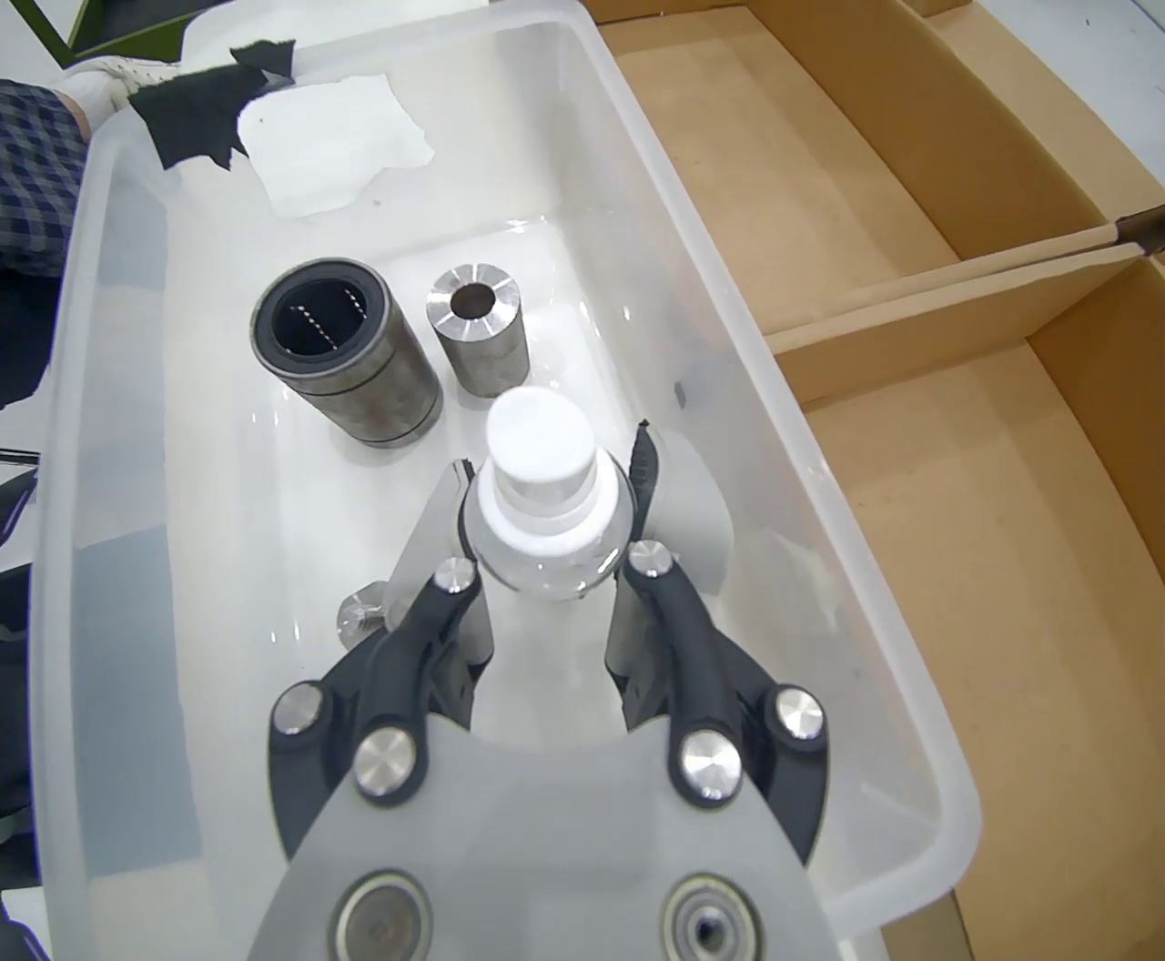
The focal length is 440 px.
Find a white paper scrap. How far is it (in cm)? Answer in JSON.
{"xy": [339, 170], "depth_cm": 19.7}
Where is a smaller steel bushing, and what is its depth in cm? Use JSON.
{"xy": [479, 328], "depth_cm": 17.2}
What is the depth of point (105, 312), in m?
0.13
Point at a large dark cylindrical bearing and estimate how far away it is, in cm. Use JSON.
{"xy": [339, 353], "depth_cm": 14.8}
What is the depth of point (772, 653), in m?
0.14
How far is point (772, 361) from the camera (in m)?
0.11
